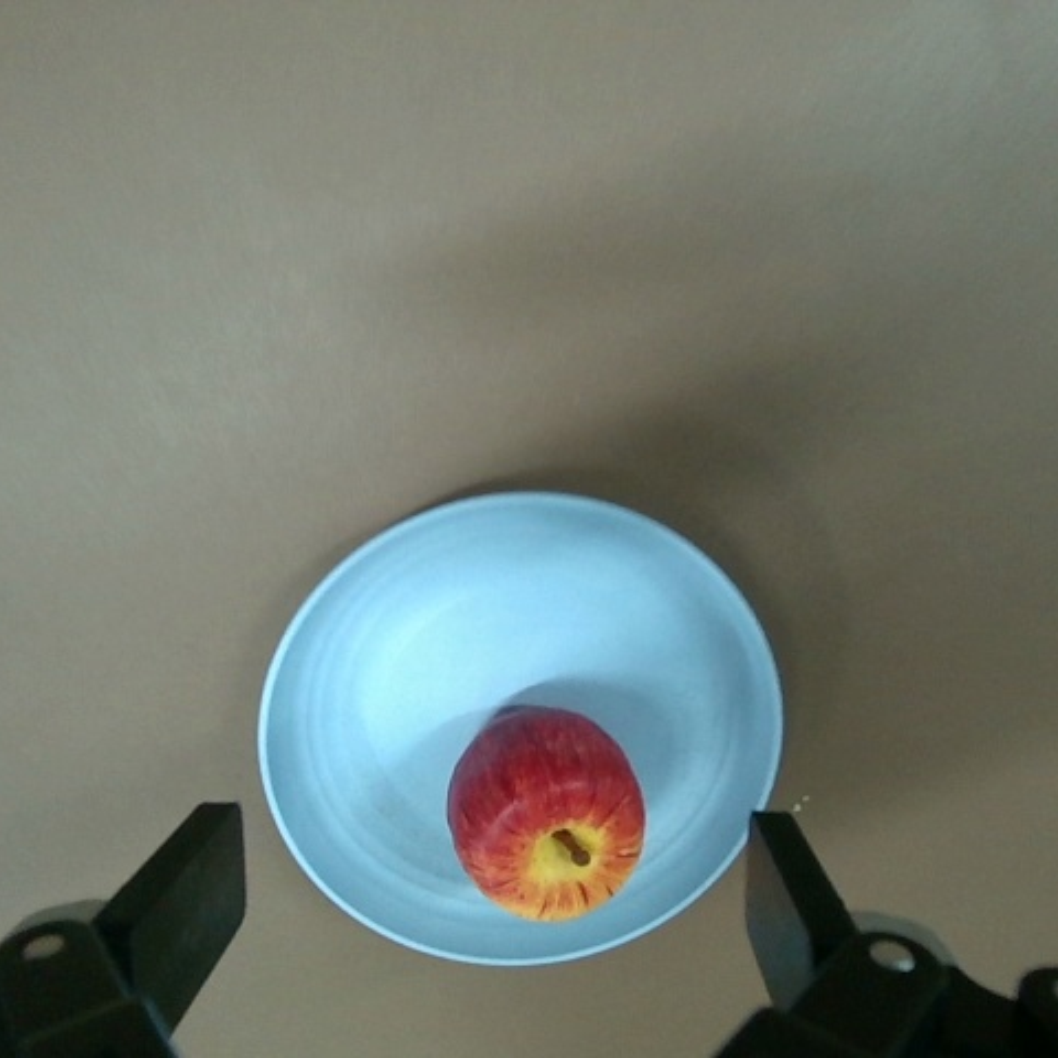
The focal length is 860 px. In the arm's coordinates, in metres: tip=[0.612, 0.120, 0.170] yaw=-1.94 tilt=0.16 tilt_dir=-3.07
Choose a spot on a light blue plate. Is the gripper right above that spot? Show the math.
Light blue plate: at (488, 605)
Spot straight below the gripper: (494, 602)
Gap right in the image ≈ -0.003 m
Gap up in the image ≈ -0.001 m
Image right, in the arm's axes = (cos(yaw), sin(yaw)) = (cos(-1.94), sin(-1.94)) = (-0.361, -0.933)
Image up, in the arm's axes = (-sin(yaw), cos(yaw)) = (0.933, -0.361)
Move = gap right × image right + gap up × image up = -0.003 × (-0.361, -0.933) + (-0.001) × (0.933, -0.361) = (0.000, 0.003) m
Goal = tip + move = (0.612, 0.120) + (0.000, 0.003) = (0.612, 0.123) m
Distance to move = √(0.000² + 0.003²) = 0.003 m
Lined up (within 0.02 m)? 0.003 < 0.02, so yes
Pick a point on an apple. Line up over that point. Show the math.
Apple: at (547, 816)
Spot straight below the gripper: (494, 602)
Gap right in the image ≈ 0.015 m
Gap up in the image ≈ -0.058 m
Image right, in the arm's axes = (cos(yaw), sin(yaw)) = (cos(-1.94), sin(-1.94)) = (-0.361, -0.933)
Image up, in the arm's axes = (-sin(yaw), cos(yaw)) = (0.933, -0.361)
Move = gap right × image right + gap up × image up = 0.015 × (-0.361, -0.933) + (-0.058) × (0.933, -0.361) = (-0.060, 0.007) m
Goal = tip + move = (0.612, 0.120) + (-0.060, 0.007) = (0.552, 0.127) m
Distance to move = √((-0.060)² + 0.007²) = 0.060 m
Lined up to begin with (within 0.02 m)? 0.060 ≥ 0.02, so no
